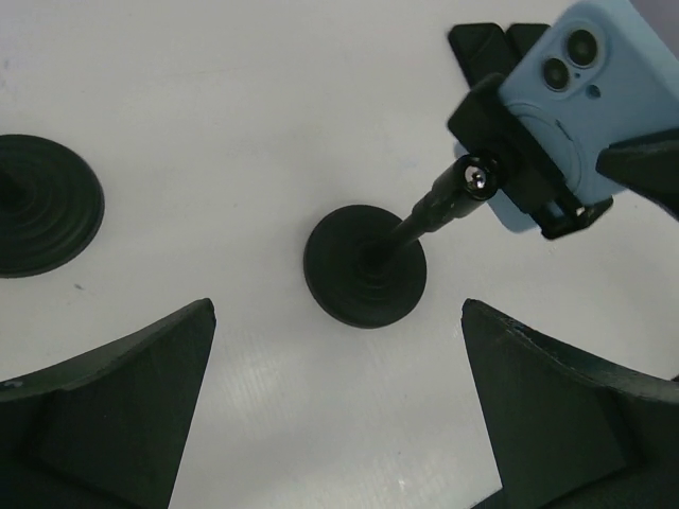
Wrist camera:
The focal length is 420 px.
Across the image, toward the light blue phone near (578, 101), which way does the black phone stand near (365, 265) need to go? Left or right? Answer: Right.
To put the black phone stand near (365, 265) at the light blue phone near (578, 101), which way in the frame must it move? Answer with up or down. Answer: Up.
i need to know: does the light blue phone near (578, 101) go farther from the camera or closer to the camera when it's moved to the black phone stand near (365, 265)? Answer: Farther.
